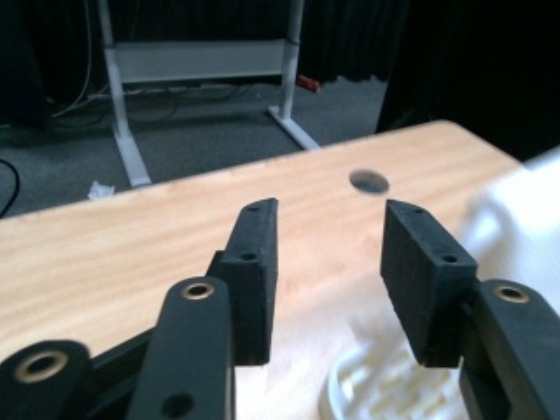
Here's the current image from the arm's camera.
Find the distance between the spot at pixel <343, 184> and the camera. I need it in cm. ~45 centimetres.
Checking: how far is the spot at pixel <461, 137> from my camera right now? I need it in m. ~0.58 metres.
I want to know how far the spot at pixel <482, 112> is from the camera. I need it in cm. ~135 centimetres.
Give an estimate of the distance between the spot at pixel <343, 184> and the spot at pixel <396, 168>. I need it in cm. ~9 centimetres.
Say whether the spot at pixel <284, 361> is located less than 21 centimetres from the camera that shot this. No.
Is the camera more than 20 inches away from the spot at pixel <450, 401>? No.
